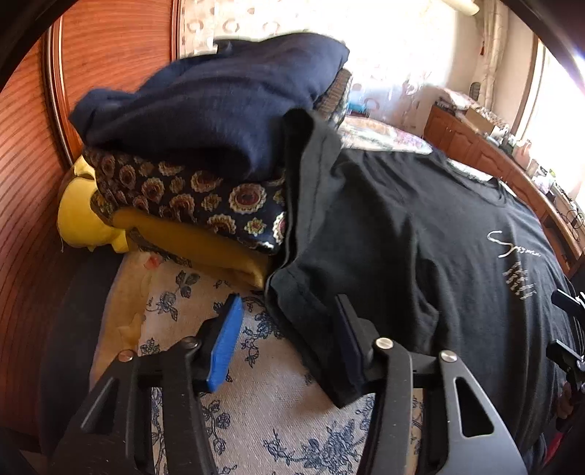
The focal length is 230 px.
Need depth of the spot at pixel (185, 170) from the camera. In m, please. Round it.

about 0.09 m

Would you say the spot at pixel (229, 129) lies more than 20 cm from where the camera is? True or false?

false

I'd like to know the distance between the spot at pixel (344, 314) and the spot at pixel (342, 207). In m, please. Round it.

about 0.10 m

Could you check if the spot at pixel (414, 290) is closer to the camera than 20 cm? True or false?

true

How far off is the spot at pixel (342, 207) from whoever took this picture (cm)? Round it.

about 17 cm

